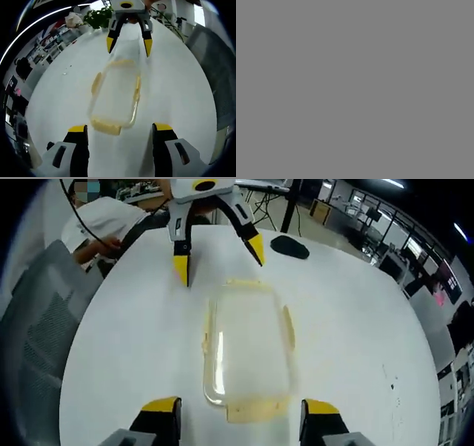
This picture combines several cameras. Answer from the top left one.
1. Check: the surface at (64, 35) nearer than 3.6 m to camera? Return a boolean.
true
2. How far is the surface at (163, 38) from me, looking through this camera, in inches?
about 12.4 in
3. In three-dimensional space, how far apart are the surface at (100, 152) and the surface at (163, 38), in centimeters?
about 53.3 cm
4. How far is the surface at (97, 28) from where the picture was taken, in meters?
about 0.594 m
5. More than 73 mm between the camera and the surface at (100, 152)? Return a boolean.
true
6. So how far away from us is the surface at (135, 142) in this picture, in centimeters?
about 11.7 cm
